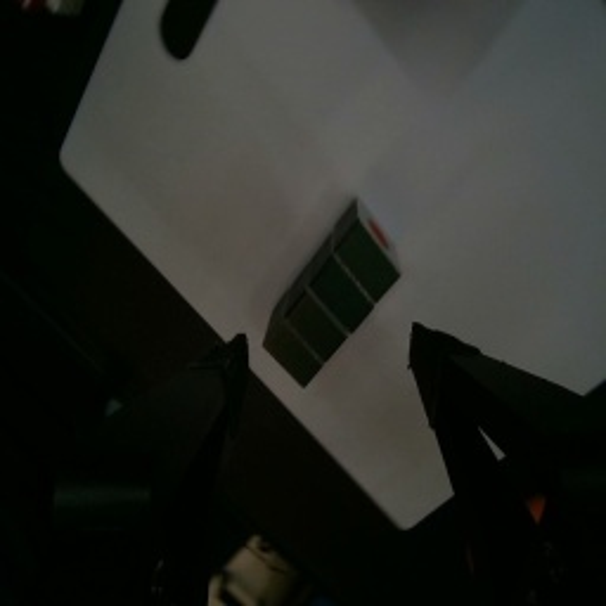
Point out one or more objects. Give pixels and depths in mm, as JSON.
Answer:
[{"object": "white board", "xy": [450, 145], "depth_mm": 217}, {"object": "sushi", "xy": [330, 297], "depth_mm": 225}]

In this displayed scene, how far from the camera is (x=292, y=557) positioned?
34.3 cm

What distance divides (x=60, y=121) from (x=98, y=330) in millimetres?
113

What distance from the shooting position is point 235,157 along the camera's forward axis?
0.231 meters

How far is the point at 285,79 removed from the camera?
0.214 metres

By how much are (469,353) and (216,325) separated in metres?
0.196

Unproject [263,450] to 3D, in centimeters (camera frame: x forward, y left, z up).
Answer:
(30.5, 3.4, -9.1)

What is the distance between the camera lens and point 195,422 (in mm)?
90

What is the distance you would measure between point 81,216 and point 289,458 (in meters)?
0.206

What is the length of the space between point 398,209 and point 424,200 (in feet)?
0.053

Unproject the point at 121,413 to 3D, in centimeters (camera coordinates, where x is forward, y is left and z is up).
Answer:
(8.8, 4.4, -2.0)

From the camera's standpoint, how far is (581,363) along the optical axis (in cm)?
25.3

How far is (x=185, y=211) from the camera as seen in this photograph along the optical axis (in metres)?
0.245

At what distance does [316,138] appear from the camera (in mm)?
223

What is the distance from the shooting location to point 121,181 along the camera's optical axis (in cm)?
24.1

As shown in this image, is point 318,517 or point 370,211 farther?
point 318,517

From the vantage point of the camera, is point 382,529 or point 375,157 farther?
point 382,529
